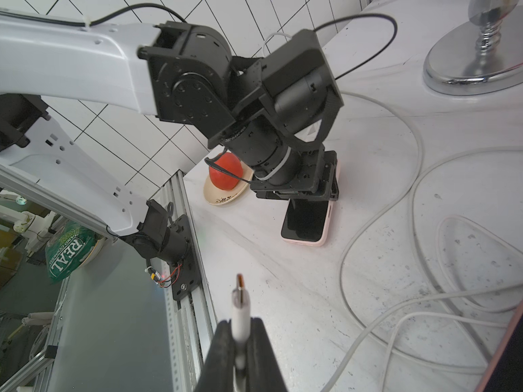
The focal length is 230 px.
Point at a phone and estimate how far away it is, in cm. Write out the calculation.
Location: (307, 221)
Edges: (285, 216), (329, 225)
Size in the image = sqrt((329 - 285)**2 + (225 - 216)**2) = 45 px
Actual size ~ 7.4 cm
Distance = focal length * actual size / size in the image = 230 * 7.4 / 45 = 37.8 cm
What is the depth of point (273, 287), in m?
0.365
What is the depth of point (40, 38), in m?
0.183
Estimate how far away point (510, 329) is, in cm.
20.5
